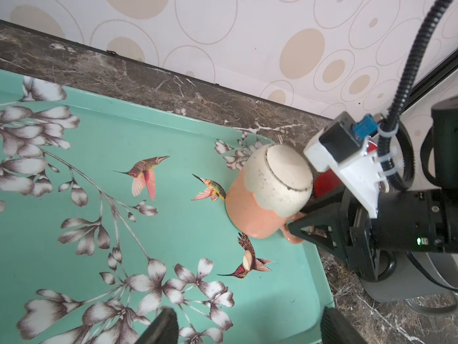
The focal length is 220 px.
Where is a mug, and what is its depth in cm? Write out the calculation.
Pixel: (268, 194)
Opposite edges: (244, 233), (298, 153)
Apparent size = √((298 − 244)² + (233 − 153)²) = 97 px
Actual size ≈ 12.0 cm
Distance from the camera = focal length × actual size / apparent size = 220 × 12.0 / 97 = 27.2 cm
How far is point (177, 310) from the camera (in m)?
0.22
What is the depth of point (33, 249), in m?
0.19
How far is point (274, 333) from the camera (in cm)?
25.7
